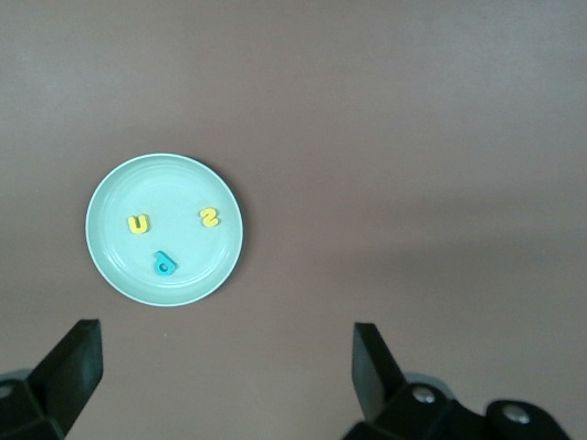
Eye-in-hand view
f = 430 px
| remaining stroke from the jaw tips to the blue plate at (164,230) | 39 centimeters |
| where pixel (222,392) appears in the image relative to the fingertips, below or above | below |
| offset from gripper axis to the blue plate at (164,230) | 11 centimeters to the left / 6 centimeters down |
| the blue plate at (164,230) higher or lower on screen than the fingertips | higher |
